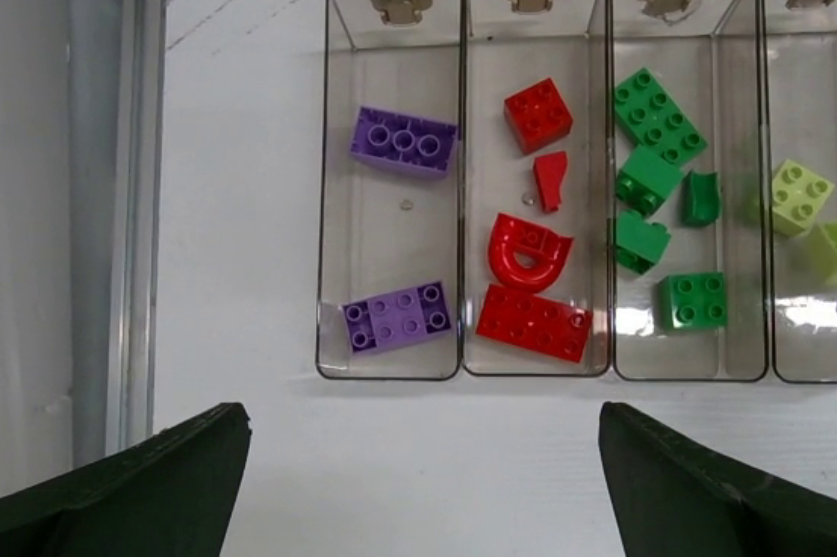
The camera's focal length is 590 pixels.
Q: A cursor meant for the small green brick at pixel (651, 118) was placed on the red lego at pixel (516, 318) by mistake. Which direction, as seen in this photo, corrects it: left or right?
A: Right.
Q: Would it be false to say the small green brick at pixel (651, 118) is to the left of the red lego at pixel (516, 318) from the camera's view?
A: Yes.
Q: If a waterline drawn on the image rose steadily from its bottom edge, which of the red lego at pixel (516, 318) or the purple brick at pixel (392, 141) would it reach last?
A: The purple brick.
